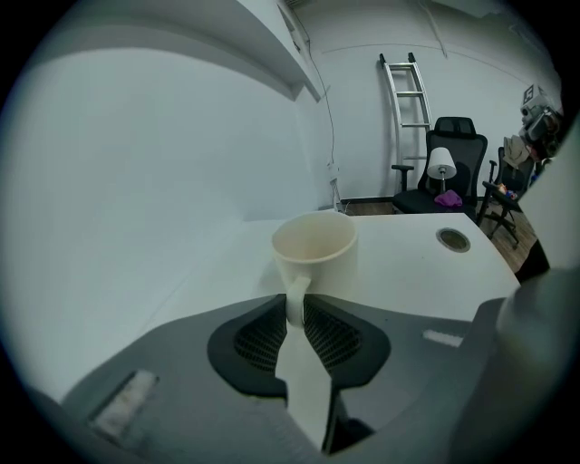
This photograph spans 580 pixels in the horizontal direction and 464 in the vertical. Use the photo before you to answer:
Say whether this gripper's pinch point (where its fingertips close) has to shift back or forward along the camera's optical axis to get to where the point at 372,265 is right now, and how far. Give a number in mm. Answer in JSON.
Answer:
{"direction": "forward", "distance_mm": 63}

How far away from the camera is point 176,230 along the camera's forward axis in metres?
0.238

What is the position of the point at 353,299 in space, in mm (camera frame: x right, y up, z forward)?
(71, -83, 141)

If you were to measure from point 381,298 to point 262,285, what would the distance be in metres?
0.160

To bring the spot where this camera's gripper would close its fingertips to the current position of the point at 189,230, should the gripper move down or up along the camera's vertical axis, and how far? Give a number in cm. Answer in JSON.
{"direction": "up", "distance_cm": 4.7}

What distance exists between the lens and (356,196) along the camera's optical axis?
1827 millimetres

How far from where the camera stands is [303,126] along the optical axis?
99.1cm

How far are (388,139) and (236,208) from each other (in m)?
1.930

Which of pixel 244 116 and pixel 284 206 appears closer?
pixel 244 116

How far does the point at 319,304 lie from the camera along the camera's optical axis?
86 mm

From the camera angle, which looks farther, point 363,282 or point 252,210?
point 252,210

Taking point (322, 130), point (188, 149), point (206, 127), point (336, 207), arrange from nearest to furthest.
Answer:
point (188, 149) → point (206, 127) → point (336, 207) → point (322, 130)

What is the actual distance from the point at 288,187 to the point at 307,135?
64.4 cm

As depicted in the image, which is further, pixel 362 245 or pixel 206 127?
pixel 206 127

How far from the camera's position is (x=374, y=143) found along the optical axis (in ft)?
4.571

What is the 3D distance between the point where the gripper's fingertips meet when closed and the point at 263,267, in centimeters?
12.8

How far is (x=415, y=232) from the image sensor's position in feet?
0.635

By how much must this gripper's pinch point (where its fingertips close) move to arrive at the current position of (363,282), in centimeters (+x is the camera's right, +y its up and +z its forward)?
(8.2, -1.6, 4.6)

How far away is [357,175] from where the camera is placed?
166.2cm

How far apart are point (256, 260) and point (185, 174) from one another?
252 mm

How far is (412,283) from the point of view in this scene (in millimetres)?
130

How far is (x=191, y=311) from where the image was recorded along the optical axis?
0.169 m

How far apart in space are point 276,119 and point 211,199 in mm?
624

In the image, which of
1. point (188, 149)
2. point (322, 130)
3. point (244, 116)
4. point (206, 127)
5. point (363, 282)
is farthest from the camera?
point (322, 130)

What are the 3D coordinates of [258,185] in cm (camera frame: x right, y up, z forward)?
(-13.1, 16.5, 50.7)

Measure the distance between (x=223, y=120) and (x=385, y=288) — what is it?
0.554 m

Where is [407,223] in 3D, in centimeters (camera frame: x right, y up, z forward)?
(21.9, 0.9, 21.8)
